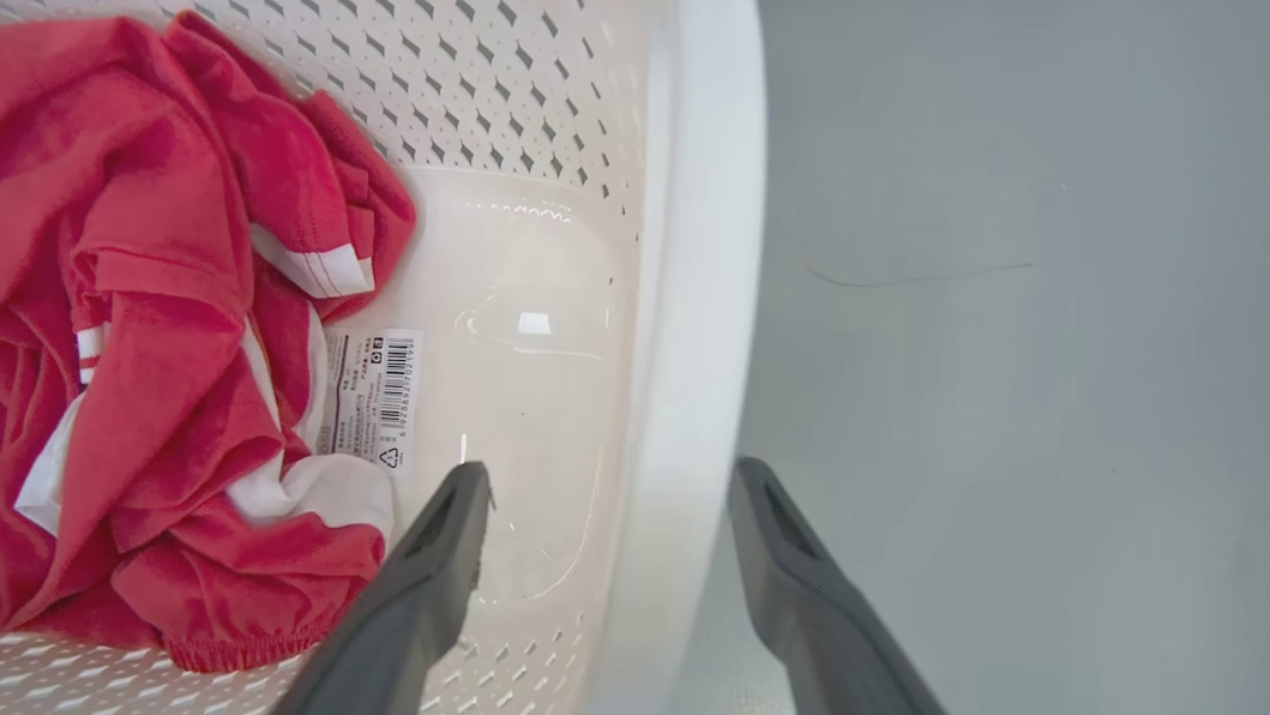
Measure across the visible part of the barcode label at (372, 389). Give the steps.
True size ≈ 4.7 cm
Opposite edges: (365, 458), (380, 329)
Size in pixels = √((380 − 365)² + (458 − 329)²) = 130 px
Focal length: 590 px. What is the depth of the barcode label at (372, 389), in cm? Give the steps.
Distance from the camera = focal length × true size / size in pixels = 590 × 4.7 / 130 = 21.3 cm
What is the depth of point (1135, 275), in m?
0.189
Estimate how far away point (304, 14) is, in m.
0.162
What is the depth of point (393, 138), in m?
0.208
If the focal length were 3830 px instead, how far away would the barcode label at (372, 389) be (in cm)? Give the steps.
Distance from the camera = focal length × true size / size in pixels = 3830 × 4.7 / 130 = 138.5 cm
